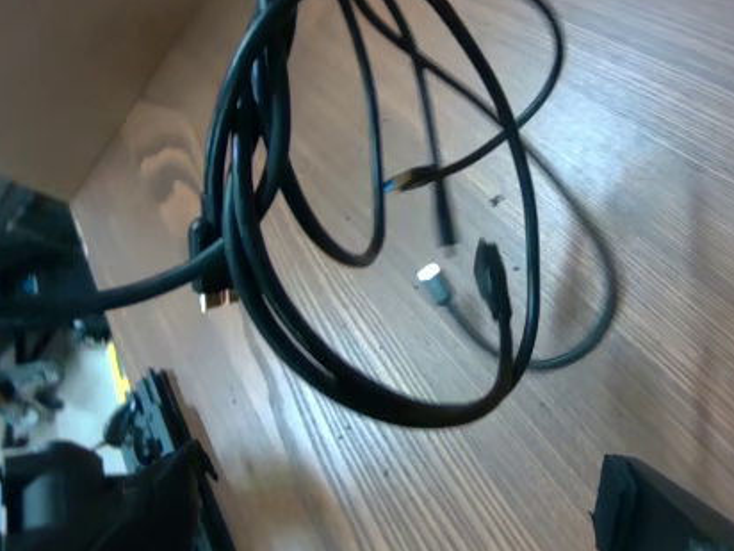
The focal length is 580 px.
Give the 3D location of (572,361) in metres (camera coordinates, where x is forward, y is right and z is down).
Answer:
(0.352, 0.128, 0.053)

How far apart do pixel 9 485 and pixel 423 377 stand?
29.5 centimetres

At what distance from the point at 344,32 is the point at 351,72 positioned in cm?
5.3

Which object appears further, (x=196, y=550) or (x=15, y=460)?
(x=196, y=550)

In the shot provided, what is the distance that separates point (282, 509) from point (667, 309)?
0.330 metres

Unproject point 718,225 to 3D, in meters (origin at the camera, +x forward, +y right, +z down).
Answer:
(0.317, 0.202, -0.029)

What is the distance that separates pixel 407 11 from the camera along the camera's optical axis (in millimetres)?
525

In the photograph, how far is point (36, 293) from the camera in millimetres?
2098

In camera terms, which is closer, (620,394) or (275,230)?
(620,394)

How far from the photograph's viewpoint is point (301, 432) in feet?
1.575

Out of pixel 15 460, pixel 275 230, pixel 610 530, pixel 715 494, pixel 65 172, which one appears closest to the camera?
pixel 610 530

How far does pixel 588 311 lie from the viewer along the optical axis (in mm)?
353

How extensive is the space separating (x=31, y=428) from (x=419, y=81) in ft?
7.934

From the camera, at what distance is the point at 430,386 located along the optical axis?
41.3 centimetres

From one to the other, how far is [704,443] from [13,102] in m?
0.827

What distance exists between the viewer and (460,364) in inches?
15.81

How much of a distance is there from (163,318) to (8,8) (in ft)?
1.320

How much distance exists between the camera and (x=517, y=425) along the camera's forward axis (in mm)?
364

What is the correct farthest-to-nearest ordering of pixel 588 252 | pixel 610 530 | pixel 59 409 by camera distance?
pixel 59 409 → pixel 588 252 → pixel 610 530

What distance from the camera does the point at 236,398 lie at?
0.542 m

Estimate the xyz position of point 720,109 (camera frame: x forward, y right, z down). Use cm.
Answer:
(33.1, 21.3, -10.0)

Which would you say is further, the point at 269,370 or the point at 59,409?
the point at 59,409

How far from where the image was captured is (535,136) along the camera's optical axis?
0.408 meters
